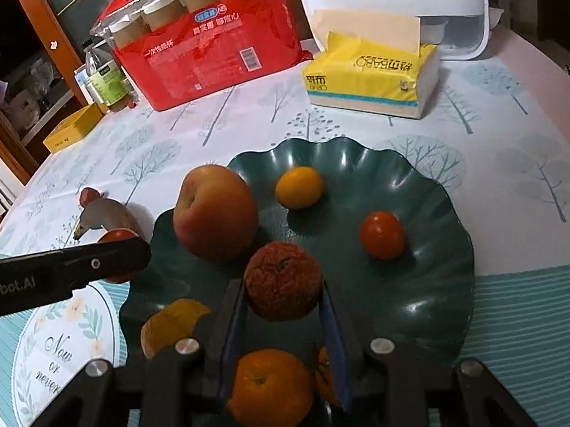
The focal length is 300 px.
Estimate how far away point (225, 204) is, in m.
0.192
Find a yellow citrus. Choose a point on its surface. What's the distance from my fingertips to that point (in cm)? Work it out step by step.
Where the fingertips would meet: pixel (284, 292), depth ≈ 12.9 cm
Yellow citrus: pixel (299, 189), depth ≈ 22.0 cm
Ahead = object depth − fingertip depth = 22.0 − 12.9 = 9.1 cm
Right of the fingertips ≈ 1.1 cm
Down from the fingertips ≈ -5.1 cm
Distance = √(ahead² + right² + down²) = √(9.1² + 1.1² + (-5.1)²) = 10.5 cm
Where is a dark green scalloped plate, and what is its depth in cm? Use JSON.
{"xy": [420, 297], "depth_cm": 15.4}
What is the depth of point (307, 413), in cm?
12.3
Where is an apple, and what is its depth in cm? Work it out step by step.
Pixel: (216, 213)
Edges: (203, 258), (230, 170)
Size in pixels = √((230 − 203)² + (258 − 170)²) = 92 px
Actual size ≈ 6.4 cm
Distance = focal length × actual size / size in pixels = 300 × 6.4 / 92 = 20.9 cm
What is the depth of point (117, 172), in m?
0.403
